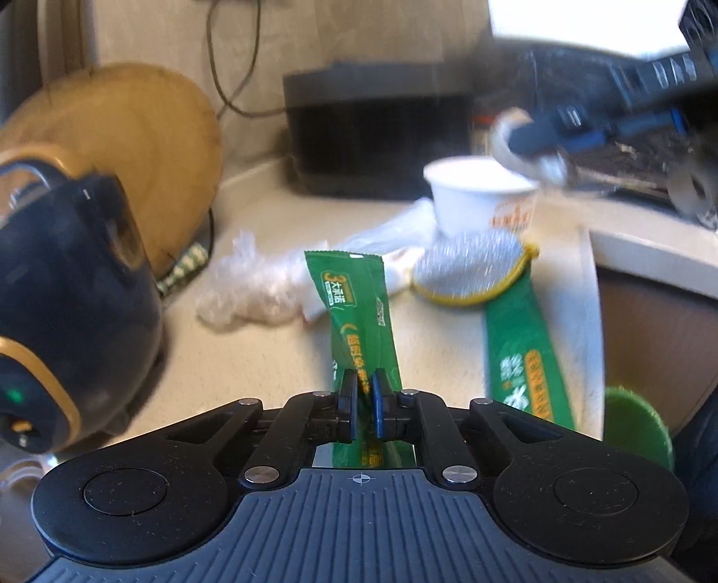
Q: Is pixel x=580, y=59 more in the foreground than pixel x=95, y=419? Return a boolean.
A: false
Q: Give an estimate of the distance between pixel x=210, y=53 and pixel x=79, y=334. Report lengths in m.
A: 0.553
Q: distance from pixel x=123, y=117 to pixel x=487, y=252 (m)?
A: 0.461
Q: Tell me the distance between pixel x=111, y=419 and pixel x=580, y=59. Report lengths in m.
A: 0.731
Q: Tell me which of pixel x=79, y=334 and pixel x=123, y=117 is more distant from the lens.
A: pixel x=123, y=117
